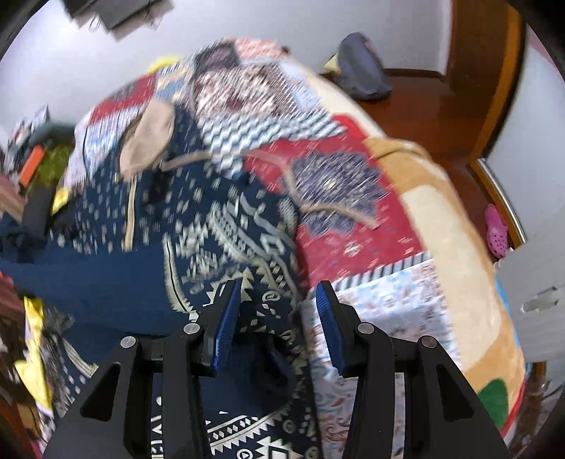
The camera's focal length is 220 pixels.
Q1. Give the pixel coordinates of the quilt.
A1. (353,197)

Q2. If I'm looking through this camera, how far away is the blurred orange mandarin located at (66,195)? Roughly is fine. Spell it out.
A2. not in view

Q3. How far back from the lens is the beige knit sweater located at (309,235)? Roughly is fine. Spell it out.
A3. not in the image

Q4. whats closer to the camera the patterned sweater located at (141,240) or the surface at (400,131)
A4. the patterned sweater located at (141,240)

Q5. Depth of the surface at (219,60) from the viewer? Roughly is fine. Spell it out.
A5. forty-three centimetres

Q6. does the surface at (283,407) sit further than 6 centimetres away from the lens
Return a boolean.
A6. true

